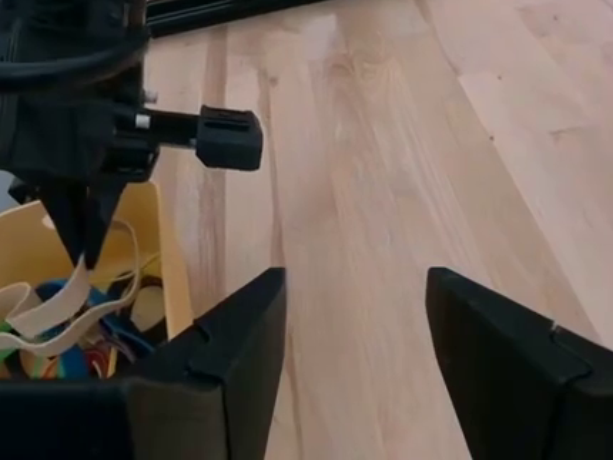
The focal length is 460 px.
Along the line the hand is pointing, how far ahead of the fingertips does the yellow bin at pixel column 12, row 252 lie?
a. 7.7 in b. 3.8 in
a. 7.7 in
quick check: the yellow bin left or right of the tool tip
a. left b. right
a. left
